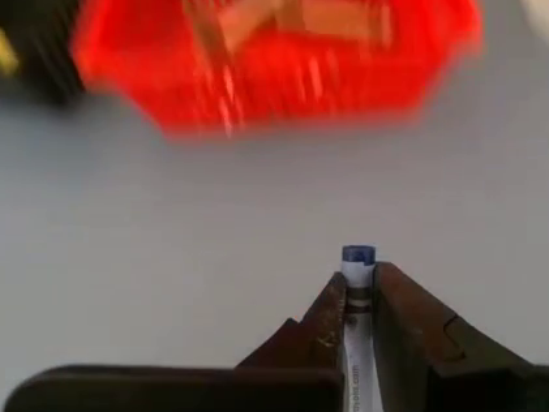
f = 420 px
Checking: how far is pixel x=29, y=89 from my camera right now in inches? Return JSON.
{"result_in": 7.8}
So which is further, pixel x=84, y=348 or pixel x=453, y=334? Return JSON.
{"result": "pixel x=84, y=348"}
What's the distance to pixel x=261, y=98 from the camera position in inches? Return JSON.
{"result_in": 7.2}
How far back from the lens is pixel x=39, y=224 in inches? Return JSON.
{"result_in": 7.8}
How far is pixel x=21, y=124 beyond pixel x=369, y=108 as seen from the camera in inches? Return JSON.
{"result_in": 1.4}
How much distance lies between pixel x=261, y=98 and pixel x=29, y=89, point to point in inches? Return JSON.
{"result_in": 4.2}
